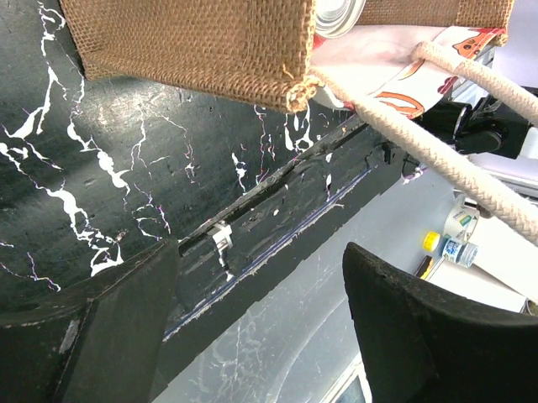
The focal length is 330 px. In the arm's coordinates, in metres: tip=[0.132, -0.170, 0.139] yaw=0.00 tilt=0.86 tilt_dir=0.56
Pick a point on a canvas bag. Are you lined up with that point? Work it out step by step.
Canvas bag: pixel (236, 49)
Going straight down, the gripper lands at: (136, 174)
Gap right in the image ≈ -0.008 m, after correcting for the viewing angle (in raw pixels, the point is right of the landing spot)
Gap up in the image ≈ 0.080 m
Image right, in the arm's axes = (cos(yaw), sin(yaw)) = (cos(0.00), sin(0.00)) = (1.000, 0.000)
Image up, in the arm's axes = (-sin(yaw), cos(yaw)) = (0.000, 1.000)
Move = gap right × image right + gap up × image up = -0.008 × (1.000, 0.000) + 0.080 × (0.000, 1.000) = (-0.008, 0.080) m
Target = tip + move = (0.132, -0.170) + (-0.008, 0.080) = (0.124, -0.090) m
Distance to move = √((-0.008)² + 0.080²) = 0.080 m
Lined up (within 0.02 m)? 0.080 ≥ 0.02, so no
